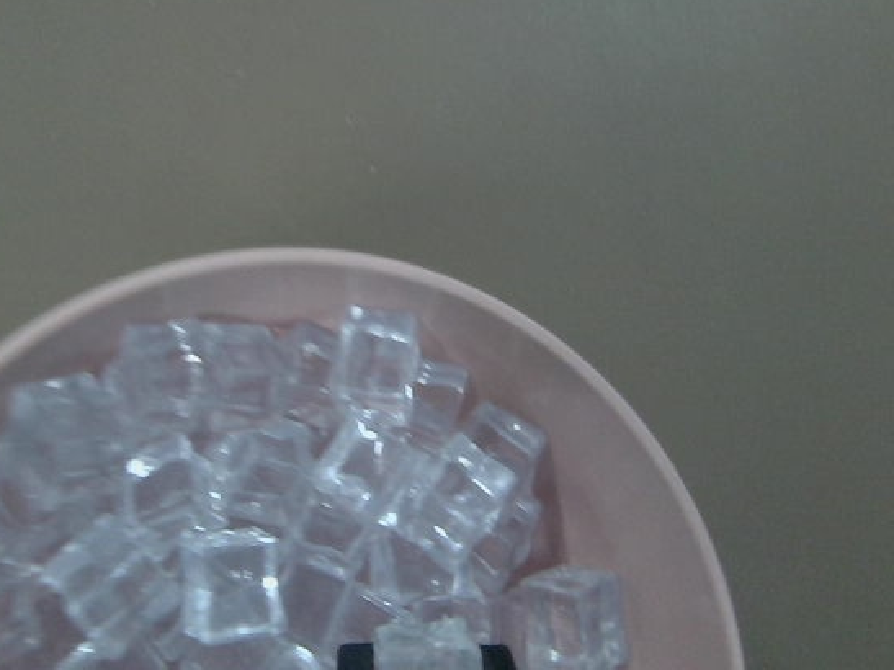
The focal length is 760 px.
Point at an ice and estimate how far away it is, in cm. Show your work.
Location: (227, 564)
Endpoints: (226, 532), (235, 638)
Apparent size = √((235 - 226)² + (638 - 532)²) = 106 px
Real size ≈ 2.6 cm
Distance from the camera = focal length · real size / apparent size = 760 · 2.6 / 106 = 18.6 cm
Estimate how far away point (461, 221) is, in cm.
28.5
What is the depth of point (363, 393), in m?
0.20
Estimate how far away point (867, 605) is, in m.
0.28
